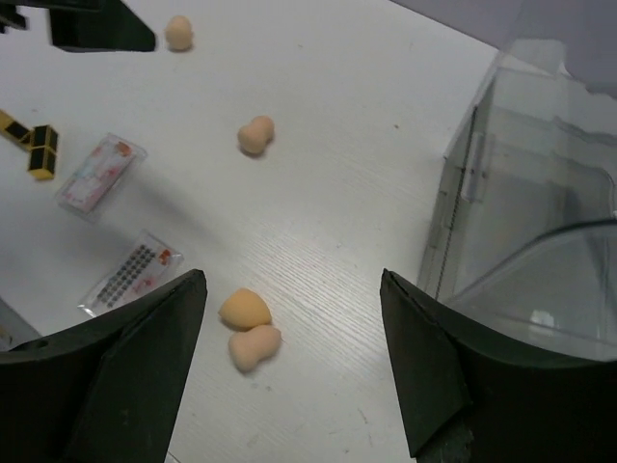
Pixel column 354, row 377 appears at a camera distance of 40.4 centimetres.
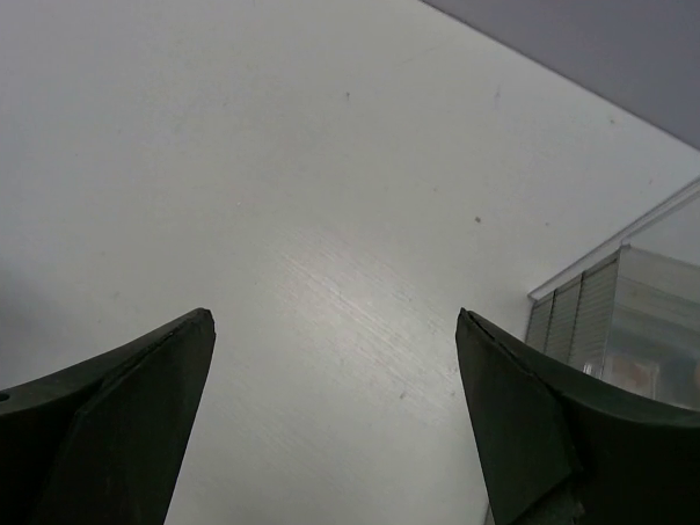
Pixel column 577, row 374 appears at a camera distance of 9.3 centimetres.
